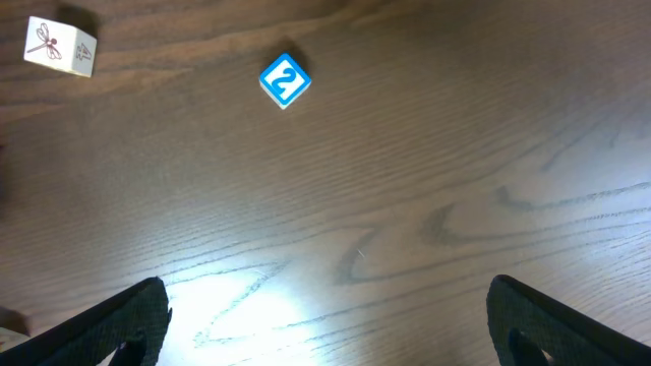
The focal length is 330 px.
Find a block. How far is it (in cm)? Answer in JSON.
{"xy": [59, 46], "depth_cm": 23.0}
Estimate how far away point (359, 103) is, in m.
0.29
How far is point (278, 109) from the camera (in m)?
0.28
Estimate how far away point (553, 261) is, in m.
0.34
